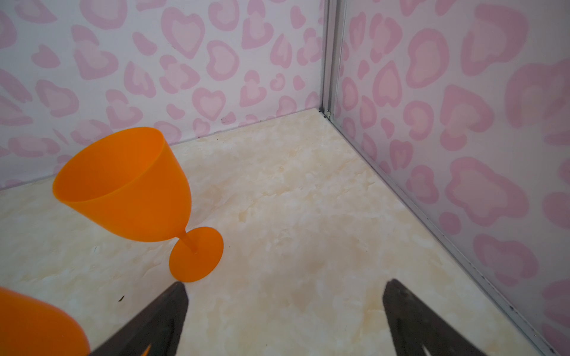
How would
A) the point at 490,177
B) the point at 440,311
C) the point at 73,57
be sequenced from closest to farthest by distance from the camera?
the point at 440,311
the point at 490,177
the point at 73,57

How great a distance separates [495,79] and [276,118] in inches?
14.92

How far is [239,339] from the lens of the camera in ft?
0.70

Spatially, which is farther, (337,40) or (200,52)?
(337,40)

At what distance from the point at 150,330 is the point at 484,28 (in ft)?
1.21

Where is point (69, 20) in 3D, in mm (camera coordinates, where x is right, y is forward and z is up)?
(-345, 320, 240)

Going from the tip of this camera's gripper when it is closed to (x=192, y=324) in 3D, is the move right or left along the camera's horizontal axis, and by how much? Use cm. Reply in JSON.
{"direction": "left", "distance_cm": 10.2}

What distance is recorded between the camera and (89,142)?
0.44 m

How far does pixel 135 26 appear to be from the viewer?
348 mm

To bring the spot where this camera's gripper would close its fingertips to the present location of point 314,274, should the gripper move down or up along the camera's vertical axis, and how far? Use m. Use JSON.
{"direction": "down", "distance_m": 0.062}

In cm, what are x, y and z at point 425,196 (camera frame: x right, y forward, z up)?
(24.6, 34.4, -2.9)

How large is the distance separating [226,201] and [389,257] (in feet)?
0.83

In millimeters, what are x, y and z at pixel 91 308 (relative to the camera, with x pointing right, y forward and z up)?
(-236, 244, -149)

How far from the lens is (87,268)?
279 millimetres

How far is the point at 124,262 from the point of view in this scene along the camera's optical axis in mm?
281

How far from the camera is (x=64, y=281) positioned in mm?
269

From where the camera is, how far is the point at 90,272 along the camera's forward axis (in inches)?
10.85

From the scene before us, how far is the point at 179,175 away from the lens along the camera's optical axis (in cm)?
18.6

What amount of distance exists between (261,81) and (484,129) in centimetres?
40.7

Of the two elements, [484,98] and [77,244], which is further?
[77,244]

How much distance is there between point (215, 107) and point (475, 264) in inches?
21.67

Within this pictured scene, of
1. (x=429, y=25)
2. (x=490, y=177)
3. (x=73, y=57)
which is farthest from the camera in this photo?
(x=73, y=57)

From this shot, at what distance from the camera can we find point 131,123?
0.44m

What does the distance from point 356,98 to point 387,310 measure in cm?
44.4

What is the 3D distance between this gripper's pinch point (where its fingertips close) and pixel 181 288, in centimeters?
4.5

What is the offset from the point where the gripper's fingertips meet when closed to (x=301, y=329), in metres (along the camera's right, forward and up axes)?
(0.021, 0.121, -0.102)

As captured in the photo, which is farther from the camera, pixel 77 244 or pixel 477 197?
pixel 77 244
